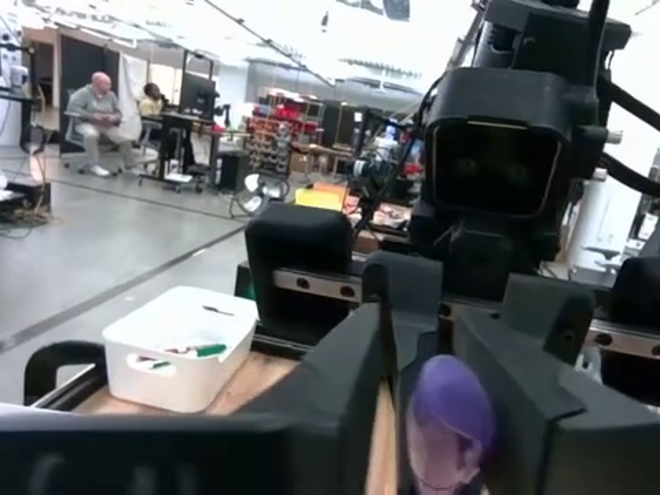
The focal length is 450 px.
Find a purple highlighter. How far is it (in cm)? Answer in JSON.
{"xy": [450, 420], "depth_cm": 7.8}
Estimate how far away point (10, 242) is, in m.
3.698
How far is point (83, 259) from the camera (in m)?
3.675
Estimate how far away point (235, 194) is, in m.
5.822
